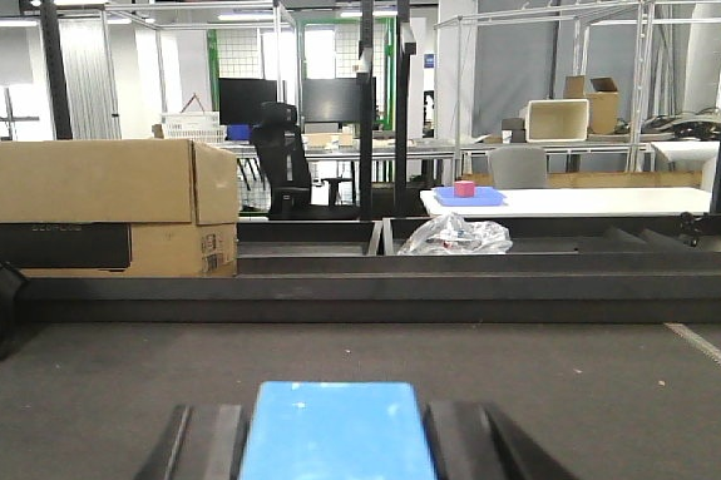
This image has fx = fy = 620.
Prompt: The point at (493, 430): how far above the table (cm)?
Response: roughly 29.5 cm

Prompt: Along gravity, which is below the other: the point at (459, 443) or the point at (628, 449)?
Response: the point at (628, 449)

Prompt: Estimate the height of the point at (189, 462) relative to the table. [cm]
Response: roughly 29.6 cm

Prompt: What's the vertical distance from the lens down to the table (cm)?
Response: roughly 34.8 cm

